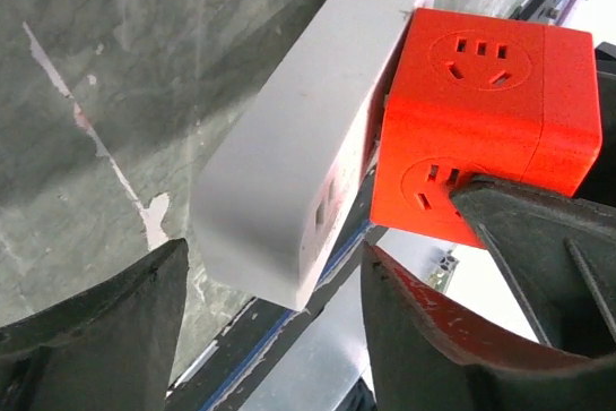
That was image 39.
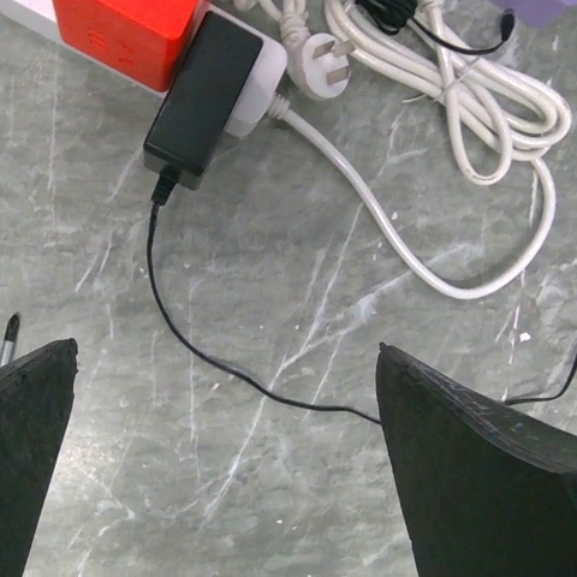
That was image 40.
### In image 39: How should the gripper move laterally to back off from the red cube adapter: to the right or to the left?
left

